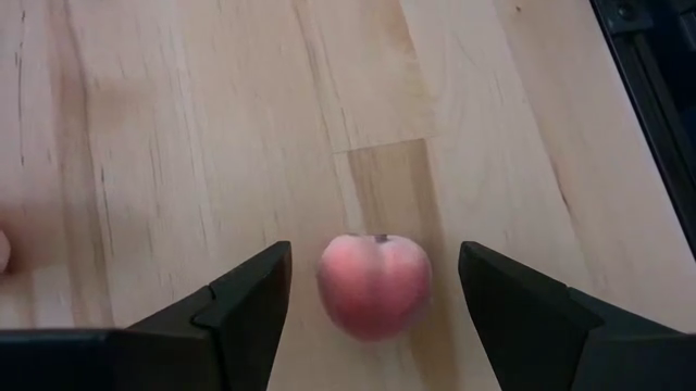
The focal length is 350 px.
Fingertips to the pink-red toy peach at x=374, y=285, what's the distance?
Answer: Approximately 0.013m
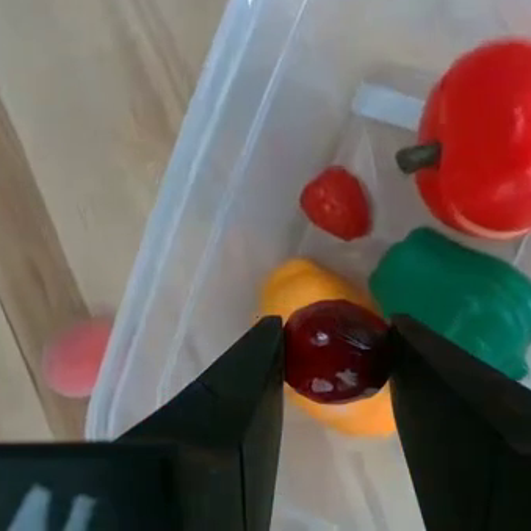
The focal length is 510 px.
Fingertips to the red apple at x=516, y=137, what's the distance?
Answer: Approximately 0.074m
